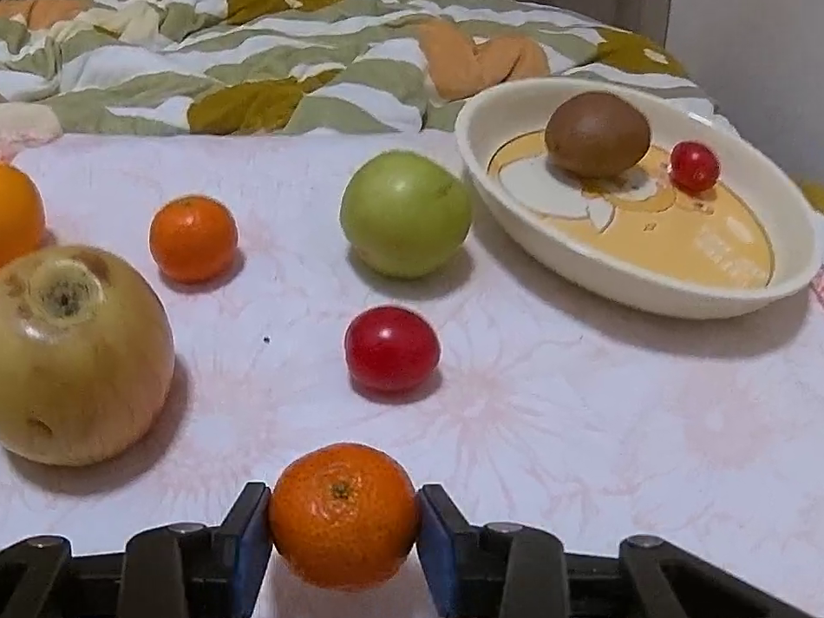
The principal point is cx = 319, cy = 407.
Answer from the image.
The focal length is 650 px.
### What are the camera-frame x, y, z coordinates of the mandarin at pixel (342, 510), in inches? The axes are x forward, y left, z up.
(4.9, 0.0, -1.3)

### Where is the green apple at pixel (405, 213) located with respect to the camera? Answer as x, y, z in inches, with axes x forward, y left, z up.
(9.7, -1.0, 2.0)

